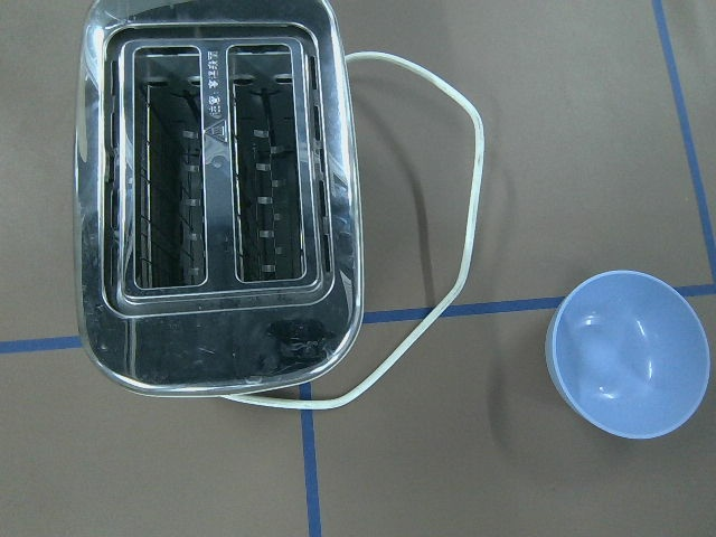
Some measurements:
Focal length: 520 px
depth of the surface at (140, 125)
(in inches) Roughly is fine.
12 inches.
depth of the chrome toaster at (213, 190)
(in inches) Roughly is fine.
11 inches.
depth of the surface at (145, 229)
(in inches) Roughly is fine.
12 inches.
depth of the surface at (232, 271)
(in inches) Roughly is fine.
11 inches.
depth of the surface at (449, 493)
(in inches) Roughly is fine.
17 inches.
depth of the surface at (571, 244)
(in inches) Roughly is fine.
19 inches.
